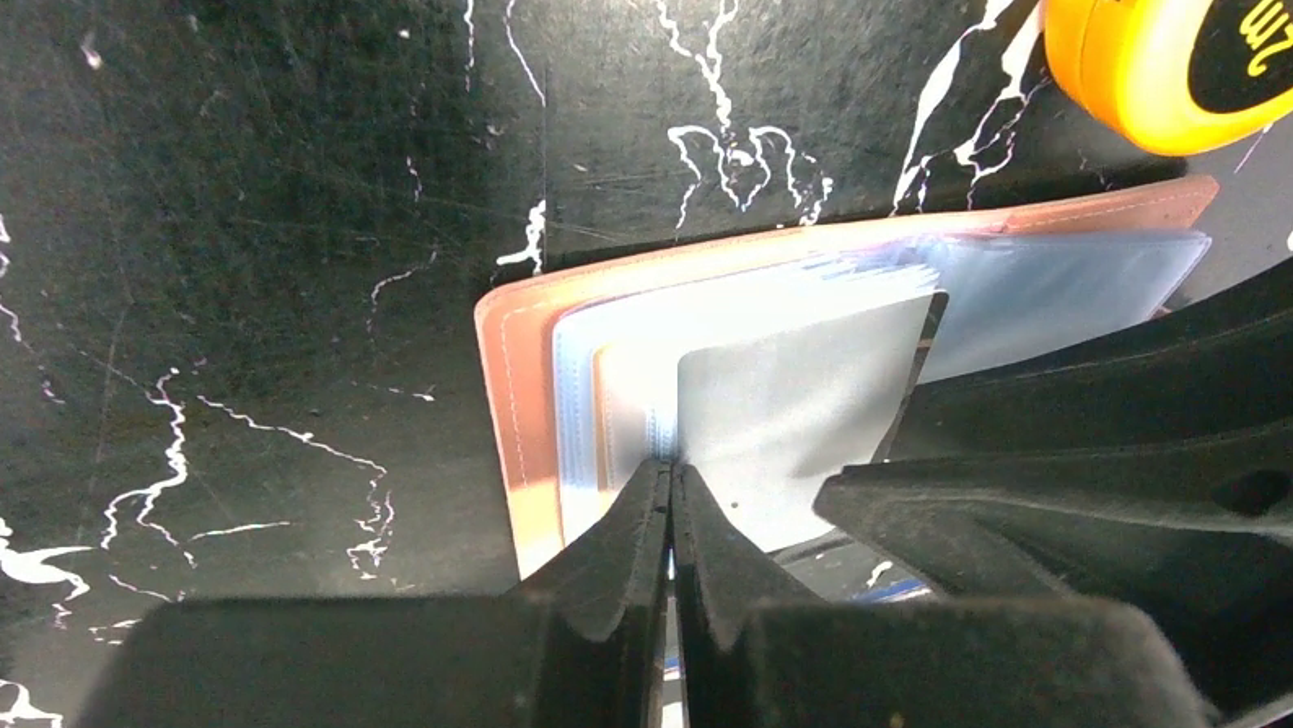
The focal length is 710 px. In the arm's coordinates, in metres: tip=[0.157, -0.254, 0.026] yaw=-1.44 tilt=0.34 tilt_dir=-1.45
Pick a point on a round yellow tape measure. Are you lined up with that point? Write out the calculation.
Round yellow tape measure: pixel (1186, 69)
Where the gripper would land: (647, 432)
Offset right in the image ~ 0.074 m
Offset up in the image ~ 0.081 m
Image right, in the arm's axes = (cos(yaw), sin(yaw)) = (cos(-1.44), sin(-1.44)) = (0.130, -0.991)
Image up, in the arm's axes = (-sin(yaw), cos(yaw)) = (0.991, 0.130)
Move = offset right * image right + offset up * image up = 0.074 * (0.130, -0.991) + 0.081 * (0.991, 0.130) = (0.090, -0.063) m
New position = tip + move = (0.157, -0.254) + (0.090, -0.063) = (0.247, -0.317) m
Distance to move = sqrt(0.090**2 + (-0.063)**2) = 0.110 m
Lined up (within 0.02 m)? 0.110 >= 0.02, so no
